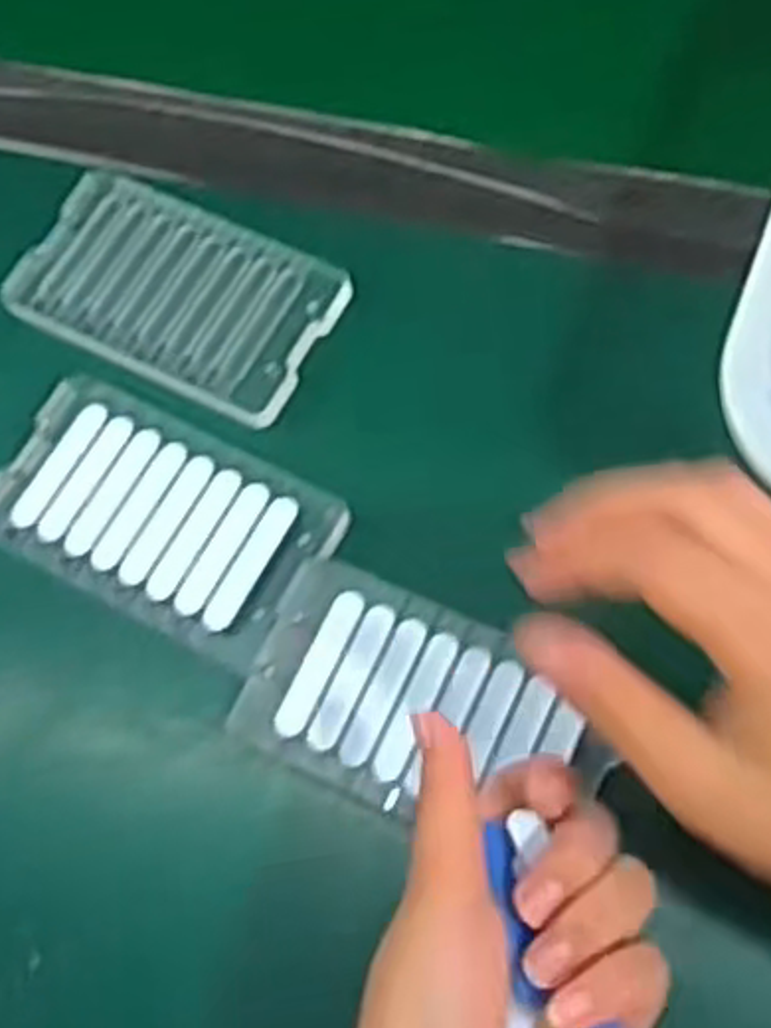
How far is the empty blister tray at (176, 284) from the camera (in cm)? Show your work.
Edges: (20, 258), (298, 385)
Actual span ≈ 11.9 cm
Span in the image = √((298 − 20)² + (385 − 258)²) = 306 px
Focal length ≈ 1270 px
Depth = focal length × actual span / span in the image = 1270 × 11.9 / 306 = 49.4 cm
